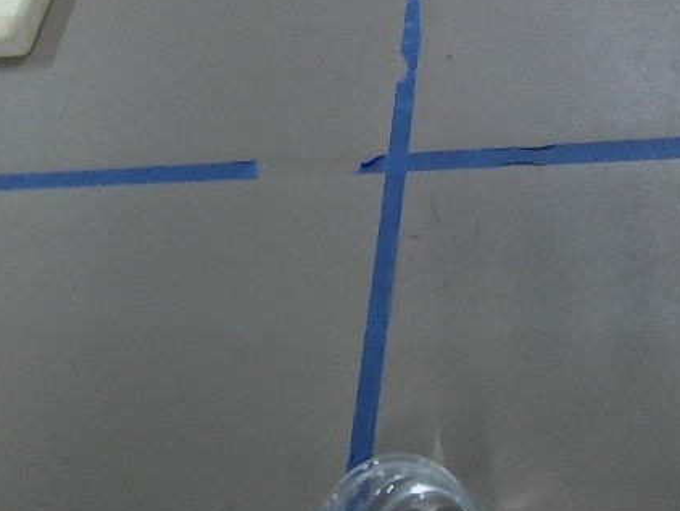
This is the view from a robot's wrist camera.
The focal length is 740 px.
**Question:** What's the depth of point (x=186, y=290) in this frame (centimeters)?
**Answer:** 35.5cm

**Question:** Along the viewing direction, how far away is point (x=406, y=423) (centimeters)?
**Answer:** 29.5cm

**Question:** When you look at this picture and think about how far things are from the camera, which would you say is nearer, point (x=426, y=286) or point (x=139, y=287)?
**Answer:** point (x=426, y=286)

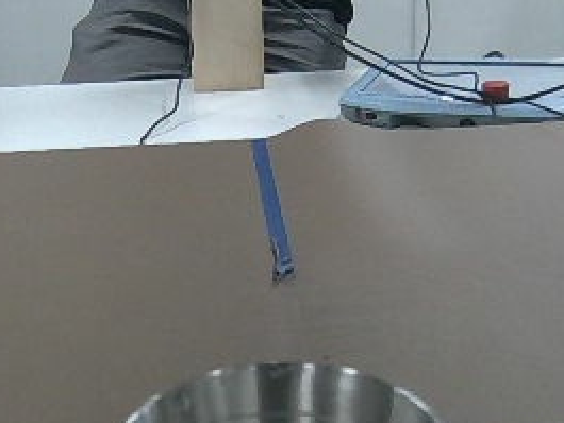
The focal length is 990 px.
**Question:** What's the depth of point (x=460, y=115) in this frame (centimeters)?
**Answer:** 106.7cm

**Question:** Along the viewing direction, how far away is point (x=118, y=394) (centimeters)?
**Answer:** 38.4cm

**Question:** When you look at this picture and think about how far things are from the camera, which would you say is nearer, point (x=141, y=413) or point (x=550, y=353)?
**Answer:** point (x=141, y=413)

